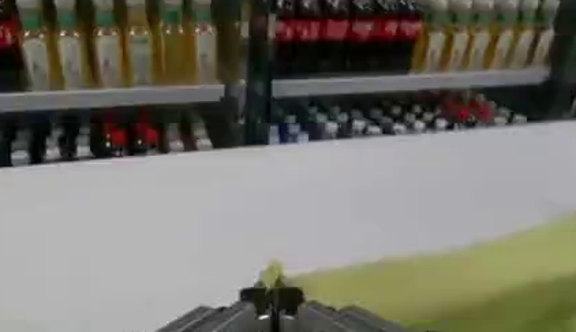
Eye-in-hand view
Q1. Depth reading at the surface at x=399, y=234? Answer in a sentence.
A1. Judging by eye, the surface at x=399, y=234 is 17.3 in from the camera.

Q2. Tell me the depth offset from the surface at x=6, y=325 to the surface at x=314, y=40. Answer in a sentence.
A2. From the viewpoint, the surface at x=314, y=40 is farther than the surface at x=6, y=325 by approximately 32.5 in.

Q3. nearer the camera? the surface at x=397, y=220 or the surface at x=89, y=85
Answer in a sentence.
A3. When the surface at x=397, y=220 and the surface at x=89, y=85 are compared by distance to the camera, the closer is the surface at x=397, y=220.

